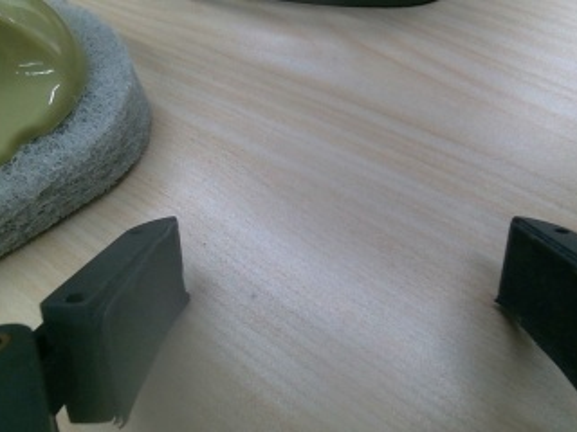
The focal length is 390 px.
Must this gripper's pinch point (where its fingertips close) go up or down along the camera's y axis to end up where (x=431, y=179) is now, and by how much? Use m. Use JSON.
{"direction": "up", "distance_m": 0.018}

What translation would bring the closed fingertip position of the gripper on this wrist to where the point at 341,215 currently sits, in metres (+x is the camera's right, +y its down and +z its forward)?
(0.001, -0.007, 0.000)

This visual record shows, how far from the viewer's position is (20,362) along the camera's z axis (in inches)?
2.08

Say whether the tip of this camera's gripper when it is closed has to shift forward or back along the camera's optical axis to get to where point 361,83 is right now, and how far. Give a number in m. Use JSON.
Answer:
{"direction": "forward", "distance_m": 0.024}

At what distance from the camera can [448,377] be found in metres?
0.09

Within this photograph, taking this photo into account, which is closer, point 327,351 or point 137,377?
point 137,377

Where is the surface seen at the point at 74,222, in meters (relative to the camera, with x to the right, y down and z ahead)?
(-0.061, 0.002, 0.115)

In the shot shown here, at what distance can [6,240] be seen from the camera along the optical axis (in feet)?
0.34

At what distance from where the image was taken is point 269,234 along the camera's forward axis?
11.0 centimetres

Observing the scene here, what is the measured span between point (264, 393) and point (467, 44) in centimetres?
13.9

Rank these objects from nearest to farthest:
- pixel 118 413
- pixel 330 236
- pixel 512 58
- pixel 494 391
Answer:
pixel 118 413 < pixel 494 391 < pixel 330 236 < pixel 512 58

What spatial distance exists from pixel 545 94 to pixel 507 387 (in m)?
0.10

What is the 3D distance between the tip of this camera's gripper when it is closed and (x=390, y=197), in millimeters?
20

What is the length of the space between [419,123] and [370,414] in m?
0.09

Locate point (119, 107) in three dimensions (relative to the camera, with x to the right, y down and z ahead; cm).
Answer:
(-4.5, -2.9, 10.8)

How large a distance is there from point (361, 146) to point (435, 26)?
6.7 centimetres

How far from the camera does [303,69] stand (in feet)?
0.46

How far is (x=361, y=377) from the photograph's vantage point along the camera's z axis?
0.301 ft

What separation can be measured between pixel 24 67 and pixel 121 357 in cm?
7.8

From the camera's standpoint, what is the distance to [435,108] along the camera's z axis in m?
0.13

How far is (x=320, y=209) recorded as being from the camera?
0.372ft

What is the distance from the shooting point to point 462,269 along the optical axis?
0.10 meters

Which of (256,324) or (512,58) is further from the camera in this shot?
(512,58)

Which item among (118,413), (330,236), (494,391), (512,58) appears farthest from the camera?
(512,58)

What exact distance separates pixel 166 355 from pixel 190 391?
1.1cm

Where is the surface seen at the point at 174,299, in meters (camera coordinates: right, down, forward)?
(-0.026, 0.019, 0.092)

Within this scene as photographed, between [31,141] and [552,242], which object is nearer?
[552,242]
